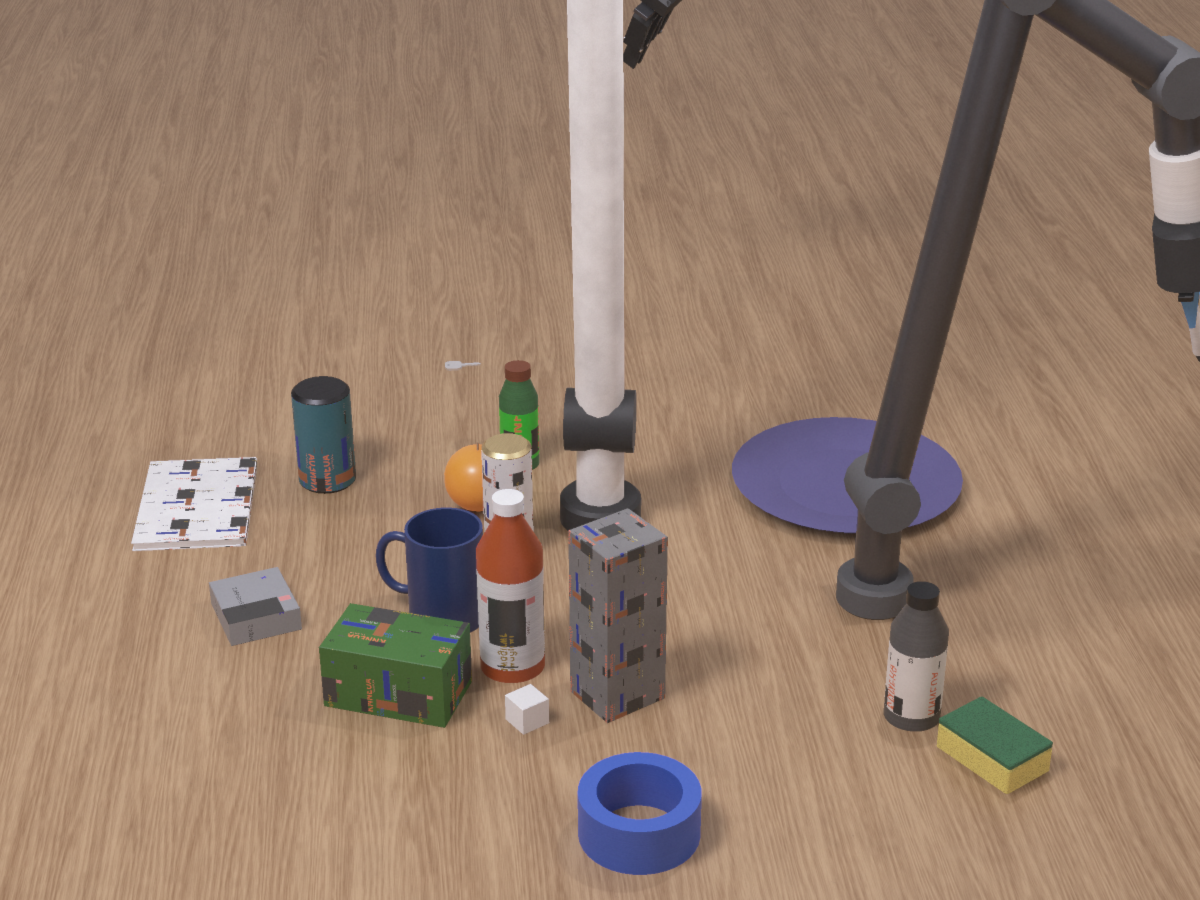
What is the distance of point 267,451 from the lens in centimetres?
235.4

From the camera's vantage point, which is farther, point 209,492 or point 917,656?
point 209,492

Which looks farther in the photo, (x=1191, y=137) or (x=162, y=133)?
(x=162, y=133)

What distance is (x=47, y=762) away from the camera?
1.843 m

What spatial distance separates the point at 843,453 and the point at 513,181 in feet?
3.176

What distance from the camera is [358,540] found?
85.83 inches

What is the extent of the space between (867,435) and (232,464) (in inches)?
29.57

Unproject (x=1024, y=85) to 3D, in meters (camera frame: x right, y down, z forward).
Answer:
(0.748, -0.642, 3.483)

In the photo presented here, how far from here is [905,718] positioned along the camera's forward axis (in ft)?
6.153

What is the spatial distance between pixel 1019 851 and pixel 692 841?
28.8cm

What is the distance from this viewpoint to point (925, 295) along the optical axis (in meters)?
1.888

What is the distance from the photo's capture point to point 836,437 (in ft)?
7.743

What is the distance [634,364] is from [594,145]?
648 mm

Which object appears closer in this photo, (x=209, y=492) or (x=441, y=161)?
(x=209, y=492)

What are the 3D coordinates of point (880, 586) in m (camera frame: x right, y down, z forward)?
(0.289, 0.141, 2.034)

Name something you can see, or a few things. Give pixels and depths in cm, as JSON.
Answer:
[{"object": "bottle", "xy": [510, 594], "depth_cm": 189.8}, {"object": "plate", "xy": [816, 465], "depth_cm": 231.3}]

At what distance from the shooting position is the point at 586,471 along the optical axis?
2.158m

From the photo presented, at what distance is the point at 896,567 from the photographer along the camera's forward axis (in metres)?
2.038
